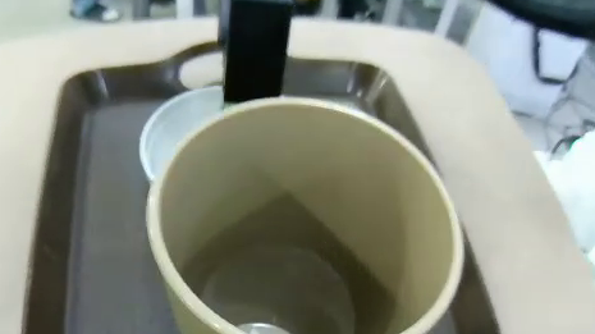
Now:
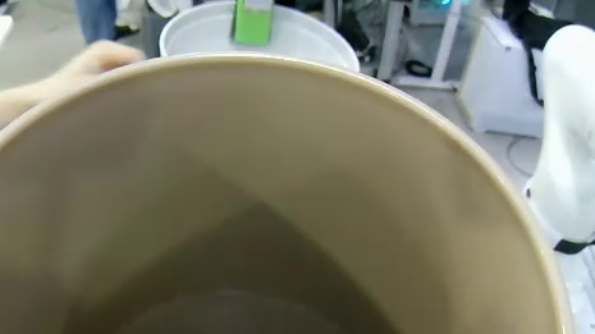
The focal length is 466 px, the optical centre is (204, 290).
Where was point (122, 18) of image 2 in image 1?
out of view
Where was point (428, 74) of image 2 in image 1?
hidden
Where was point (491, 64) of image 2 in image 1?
[496, 37]
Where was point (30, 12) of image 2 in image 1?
out of view
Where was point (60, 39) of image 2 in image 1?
out of view
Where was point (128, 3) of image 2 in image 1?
out of view
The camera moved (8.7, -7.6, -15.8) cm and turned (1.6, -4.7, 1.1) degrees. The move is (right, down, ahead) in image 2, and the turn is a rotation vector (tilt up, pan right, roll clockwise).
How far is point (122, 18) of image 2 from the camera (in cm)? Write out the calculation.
In image 1: out of view, so can't triangulate
Depth: about 231.3 cm
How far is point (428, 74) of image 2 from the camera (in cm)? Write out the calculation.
In image 1: hidden, so can't triangulate
Depth: about 198.6 cm
